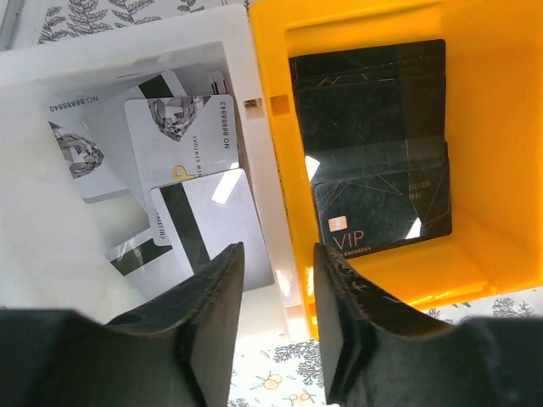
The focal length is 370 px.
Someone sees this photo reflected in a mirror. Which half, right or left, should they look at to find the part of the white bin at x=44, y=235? right
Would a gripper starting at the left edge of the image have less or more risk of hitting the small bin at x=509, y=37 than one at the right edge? less
